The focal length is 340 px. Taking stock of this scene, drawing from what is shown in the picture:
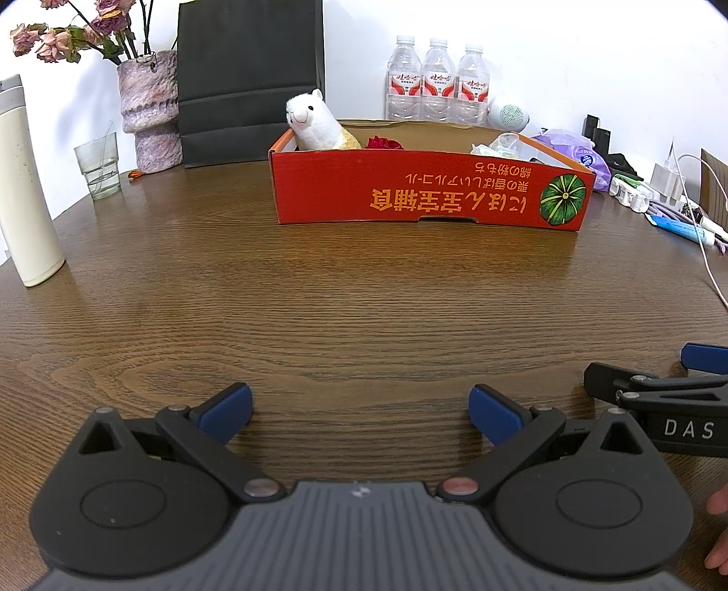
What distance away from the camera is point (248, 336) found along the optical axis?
0.612 ft

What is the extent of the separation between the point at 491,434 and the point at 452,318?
96 mm

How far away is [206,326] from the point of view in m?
0.193

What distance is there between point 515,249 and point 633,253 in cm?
16.9

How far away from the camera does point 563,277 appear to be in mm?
239

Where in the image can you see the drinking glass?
(97, 165)

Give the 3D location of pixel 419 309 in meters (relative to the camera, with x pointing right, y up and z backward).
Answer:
(0.035, -0.003, -0.206)

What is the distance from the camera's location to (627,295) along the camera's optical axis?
0.732 feet

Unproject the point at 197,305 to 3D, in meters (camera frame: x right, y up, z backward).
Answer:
(-0.110, -0.001, -0.208)

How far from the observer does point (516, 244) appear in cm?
27.9

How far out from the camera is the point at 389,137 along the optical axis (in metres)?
0.450

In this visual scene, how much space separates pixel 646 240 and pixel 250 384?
474 mm

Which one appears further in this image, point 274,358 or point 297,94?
point 297,94

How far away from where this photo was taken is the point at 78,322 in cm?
19.1

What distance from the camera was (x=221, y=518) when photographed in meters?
0.047

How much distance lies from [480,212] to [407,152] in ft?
0.299

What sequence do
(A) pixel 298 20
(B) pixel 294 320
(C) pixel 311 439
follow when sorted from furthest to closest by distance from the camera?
1. (A) pixel 298 20
2. (B) pixel 294 320
3. (C) pixel 311 439

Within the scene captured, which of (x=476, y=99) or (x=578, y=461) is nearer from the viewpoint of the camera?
(x=578, y=461)
